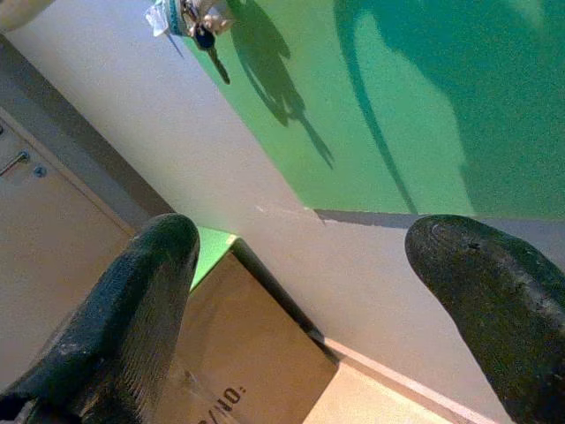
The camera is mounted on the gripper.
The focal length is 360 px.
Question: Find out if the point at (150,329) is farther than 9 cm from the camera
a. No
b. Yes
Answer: a

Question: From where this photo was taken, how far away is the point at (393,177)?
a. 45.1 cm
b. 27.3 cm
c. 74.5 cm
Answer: b

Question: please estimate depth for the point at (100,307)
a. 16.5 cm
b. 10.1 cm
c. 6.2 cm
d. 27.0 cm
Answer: c

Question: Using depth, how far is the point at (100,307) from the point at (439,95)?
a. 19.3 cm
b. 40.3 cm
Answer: a

